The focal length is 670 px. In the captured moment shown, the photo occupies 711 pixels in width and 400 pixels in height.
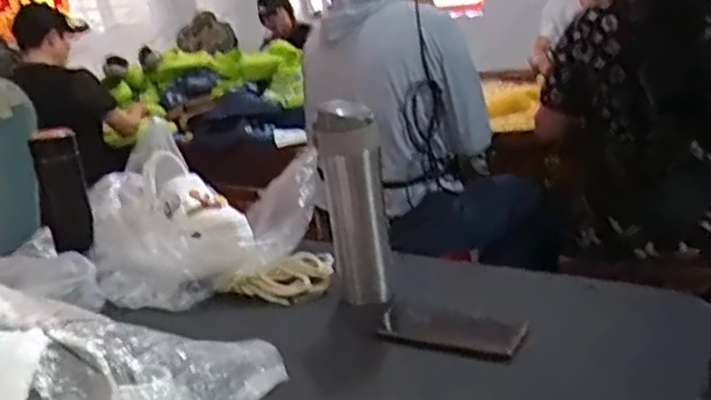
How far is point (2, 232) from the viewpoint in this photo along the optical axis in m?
1.456

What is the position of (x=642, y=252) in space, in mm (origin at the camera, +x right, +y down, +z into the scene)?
(640, 117, 1503)

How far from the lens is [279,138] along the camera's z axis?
87.19 inches

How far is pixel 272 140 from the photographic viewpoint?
2224mm

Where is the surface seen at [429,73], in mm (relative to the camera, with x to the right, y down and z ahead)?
(149, -254, 1364)

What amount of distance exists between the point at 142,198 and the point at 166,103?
191.7 cm

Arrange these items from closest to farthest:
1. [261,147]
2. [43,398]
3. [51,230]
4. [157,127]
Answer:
[43,398]
[51,230]
[157,127]
[261,147]

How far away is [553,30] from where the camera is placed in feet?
8.088

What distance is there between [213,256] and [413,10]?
77.7 cm

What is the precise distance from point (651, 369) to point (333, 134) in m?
0.414

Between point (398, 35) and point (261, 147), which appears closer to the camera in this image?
point (398, 35)

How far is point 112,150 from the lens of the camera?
2.329 m

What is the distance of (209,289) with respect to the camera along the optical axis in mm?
830

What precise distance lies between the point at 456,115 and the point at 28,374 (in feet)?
3.816

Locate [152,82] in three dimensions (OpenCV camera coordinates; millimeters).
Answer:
(-835, -481, 2776)

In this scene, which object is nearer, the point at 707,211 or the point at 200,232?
the point at 200,232

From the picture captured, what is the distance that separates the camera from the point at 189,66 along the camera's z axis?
106.07 inches

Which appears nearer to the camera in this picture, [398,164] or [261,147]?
[398,164]

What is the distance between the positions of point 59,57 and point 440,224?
1476 mm

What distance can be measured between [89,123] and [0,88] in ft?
2.566

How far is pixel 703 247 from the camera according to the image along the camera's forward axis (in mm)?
1565

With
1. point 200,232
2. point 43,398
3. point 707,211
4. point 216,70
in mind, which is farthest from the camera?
point 216,70

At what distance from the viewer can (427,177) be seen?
1.444 m
